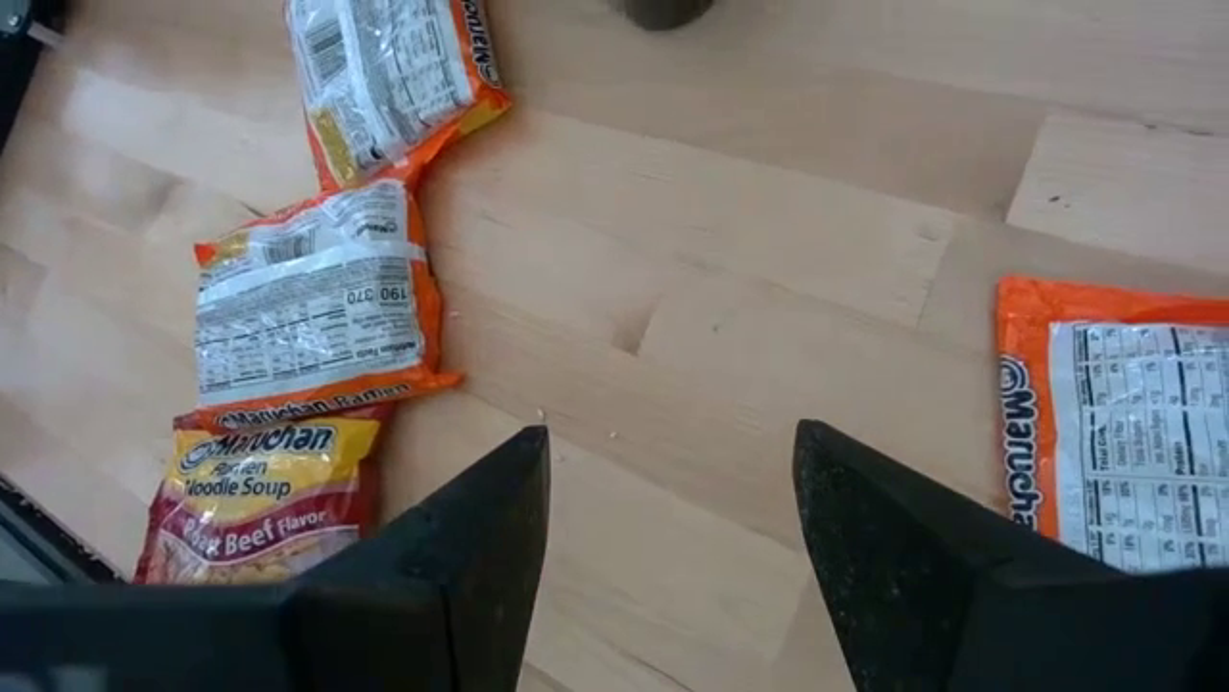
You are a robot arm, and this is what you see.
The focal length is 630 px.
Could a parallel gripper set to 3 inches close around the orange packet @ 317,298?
no
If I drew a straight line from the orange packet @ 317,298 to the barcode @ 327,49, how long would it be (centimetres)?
approximately 13.0 centimetres
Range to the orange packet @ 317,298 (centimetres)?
approximately 29.3 centimetres
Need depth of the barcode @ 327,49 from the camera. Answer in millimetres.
approximately 315 millimetres
